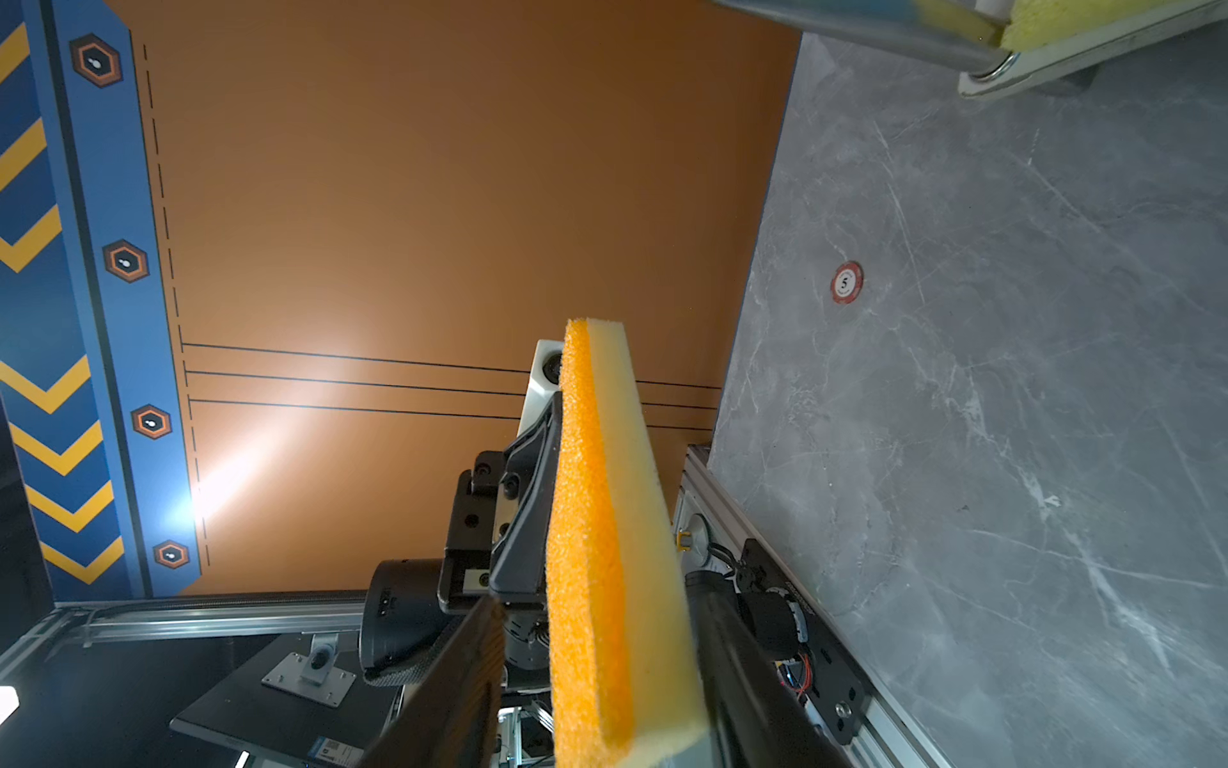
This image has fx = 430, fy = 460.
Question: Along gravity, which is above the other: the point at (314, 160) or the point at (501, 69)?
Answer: The point at (314, 160) is higher.

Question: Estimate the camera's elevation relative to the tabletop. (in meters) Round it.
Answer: It's 0.34 metres up.

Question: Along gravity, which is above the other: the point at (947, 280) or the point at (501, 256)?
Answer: It's the point at (501, 256).

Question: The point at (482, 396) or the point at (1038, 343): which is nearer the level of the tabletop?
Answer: It's the point at (1038, 343).

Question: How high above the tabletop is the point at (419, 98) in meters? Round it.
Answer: Its height is 0.46 metres.

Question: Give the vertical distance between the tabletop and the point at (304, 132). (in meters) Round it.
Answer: Its height is 0.58 metres.

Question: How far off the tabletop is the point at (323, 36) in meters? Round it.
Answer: Its height is 0.56 metres.

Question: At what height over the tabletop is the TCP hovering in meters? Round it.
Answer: The drop is 0.32 metres.

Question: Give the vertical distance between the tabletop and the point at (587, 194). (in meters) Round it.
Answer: Its height is 0.23 metres.

